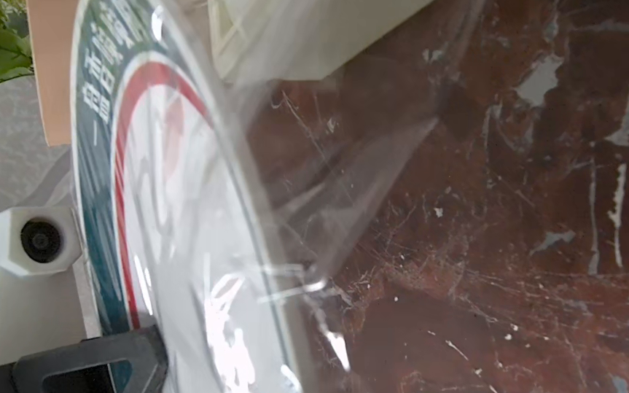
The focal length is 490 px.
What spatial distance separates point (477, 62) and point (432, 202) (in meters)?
0.07

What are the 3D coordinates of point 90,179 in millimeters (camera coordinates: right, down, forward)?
(-77, -5, 172)

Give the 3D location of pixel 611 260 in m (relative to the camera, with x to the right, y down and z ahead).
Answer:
(0.102, 0.021, 0.166)

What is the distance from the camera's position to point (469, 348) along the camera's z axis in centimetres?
23.2

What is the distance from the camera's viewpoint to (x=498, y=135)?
208 millimetres

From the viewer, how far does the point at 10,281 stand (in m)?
0.24

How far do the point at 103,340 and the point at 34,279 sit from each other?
75 millimetres

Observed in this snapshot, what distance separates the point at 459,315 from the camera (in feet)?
0.78

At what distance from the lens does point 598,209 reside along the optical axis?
17.0cm

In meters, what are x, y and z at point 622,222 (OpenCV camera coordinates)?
(0.103, 0.008, 0.162)

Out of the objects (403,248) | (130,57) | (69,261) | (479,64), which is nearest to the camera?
(130,57)

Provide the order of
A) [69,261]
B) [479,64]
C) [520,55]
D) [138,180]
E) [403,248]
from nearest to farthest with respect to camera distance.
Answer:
[138,180], [520,55], [479,64], [69,261], [403,248]

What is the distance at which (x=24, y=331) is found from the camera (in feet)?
0.78

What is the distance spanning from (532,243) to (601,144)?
0.149ft

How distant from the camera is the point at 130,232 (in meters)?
0.17

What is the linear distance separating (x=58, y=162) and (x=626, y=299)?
68.1cm

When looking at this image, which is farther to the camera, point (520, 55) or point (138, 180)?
point (520, 55)

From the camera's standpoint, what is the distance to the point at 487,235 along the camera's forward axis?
21.8 centimetres

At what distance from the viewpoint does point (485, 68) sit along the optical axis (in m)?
0.21

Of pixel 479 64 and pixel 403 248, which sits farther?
pixel 403 248

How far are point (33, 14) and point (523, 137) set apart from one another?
14.27 inches

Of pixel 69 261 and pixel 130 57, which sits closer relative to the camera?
pixel 130 57

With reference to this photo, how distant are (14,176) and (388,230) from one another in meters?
0.56
